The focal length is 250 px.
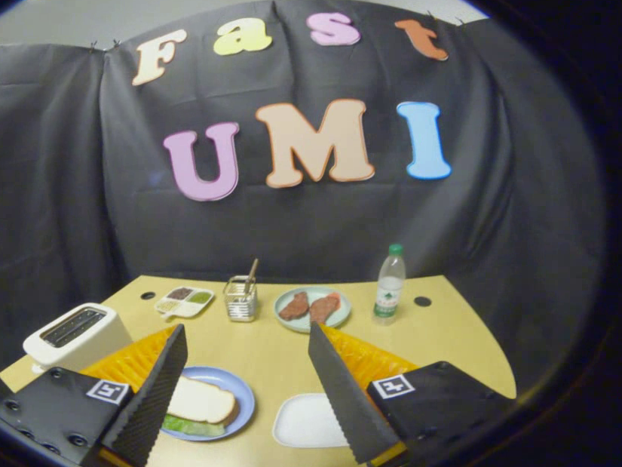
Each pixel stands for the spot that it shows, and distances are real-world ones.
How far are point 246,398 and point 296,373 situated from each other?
0.422ft

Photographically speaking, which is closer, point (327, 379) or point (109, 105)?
point (327, 379)

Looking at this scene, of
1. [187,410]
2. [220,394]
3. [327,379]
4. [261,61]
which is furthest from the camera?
[261,61]

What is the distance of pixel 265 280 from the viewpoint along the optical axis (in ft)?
3.03

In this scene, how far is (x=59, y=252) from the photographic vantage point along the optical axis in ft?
1.86

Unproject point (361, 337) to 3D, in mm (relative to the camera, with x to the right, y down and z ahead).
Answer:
(136, 284, 548)

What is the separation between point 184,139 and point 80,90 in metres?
0.71

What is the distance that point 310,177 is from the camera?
0.79 meters

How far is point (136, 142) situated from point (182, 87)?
316mm

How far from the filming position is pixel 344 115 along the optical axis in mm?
709

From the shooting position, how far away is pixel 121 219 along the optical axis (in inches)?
33.18

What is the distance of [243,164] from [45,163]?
2.677 ft

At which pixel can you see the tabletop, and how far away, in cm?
(274, 360), 47.1 cm

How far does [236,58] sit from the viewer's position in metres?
0.64

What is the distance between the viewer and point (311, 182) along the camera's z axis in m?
0.79

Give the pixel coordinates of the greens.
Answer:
(191, 427)

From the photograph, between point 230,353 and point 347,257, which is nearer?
point 230,353

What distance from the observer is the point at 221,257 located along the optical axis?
2.957 feet

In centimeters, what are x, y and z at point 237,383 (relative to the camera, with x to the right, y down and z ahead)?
(-11.6, 32.0, 36.4)

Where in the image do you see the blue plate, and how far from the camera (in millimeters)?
(244,397), 337 millimeters
